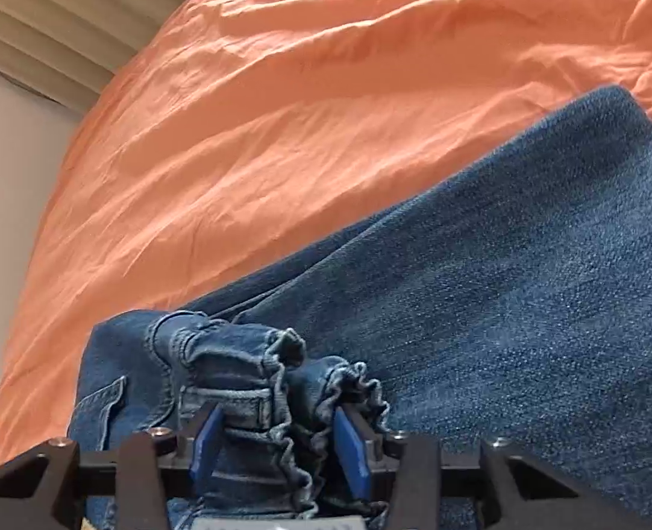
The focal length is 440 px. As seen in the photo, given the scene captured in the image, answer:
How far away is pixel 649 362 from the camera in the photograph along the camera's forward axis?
0.380 feet

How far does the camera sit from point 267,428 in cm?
12.5

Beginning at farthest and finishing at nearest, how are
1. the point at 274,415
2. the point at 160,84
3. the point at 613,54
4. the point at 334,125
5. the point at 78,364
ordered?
the point at 160,84, the point at 78,364, the point at 334,125, the point at 613,54, the point at 274,415

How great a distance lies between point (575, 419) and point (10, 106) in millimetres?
1914

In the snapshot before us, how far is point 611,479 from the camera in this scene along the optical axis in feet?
0.349

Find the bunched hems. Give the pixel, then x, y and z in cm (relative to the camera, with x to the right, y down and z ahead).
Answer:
[314,418], at (-0.3, 4.6, 13.0)

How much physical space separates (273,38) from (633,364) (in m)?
0.411

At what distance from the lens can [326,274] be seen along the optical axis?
22.0 cm

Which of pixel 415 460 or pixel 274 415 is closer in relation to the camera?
pixel 415 460

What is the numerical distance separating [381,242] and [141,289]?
239mm

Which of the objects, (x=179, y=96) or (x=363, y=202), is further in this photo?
(x=179, y=96)

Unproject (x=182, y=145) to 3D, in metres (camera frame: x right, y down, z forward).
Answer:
(-0.140, -0.122, 0.422)

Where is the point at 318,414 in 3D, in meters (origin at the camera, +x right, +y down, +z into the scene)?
(-0.002, 0.044, 0.129)

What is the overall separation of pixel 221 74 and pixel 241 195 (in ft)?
0.739

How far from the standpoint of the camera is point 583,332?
136 millimetres

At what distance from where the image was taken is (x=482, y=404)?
0.147m

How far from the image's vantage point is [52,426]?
417mm

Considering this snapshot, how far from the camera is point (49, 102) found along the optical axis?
1523 millimetres
